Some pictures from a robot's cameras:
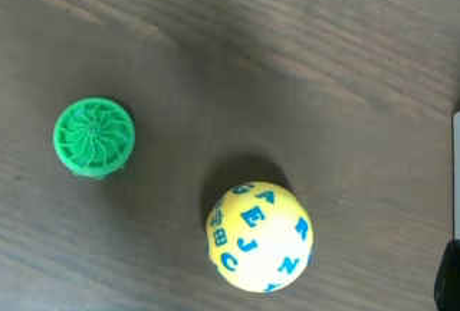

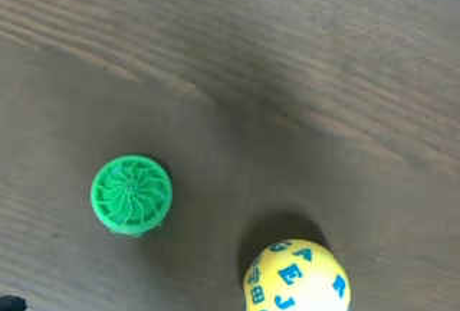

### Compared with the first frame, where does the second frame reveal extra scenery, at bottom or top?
Top

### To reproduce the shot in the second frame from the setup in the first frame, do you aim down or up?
Up

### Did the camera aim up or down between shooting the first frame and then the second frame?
Up

